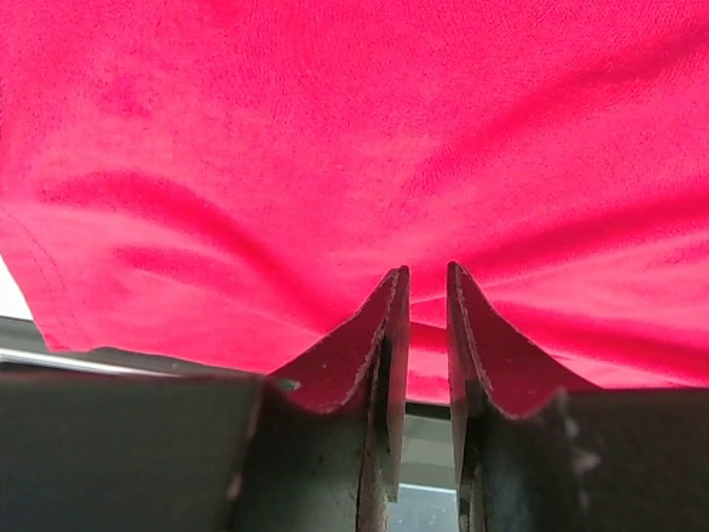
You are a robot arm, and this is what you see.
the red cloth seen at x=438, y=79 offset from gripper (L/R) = 0.4 centimeters to the right
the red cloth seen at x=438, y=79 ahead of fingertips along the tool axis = 6.2 centimeters
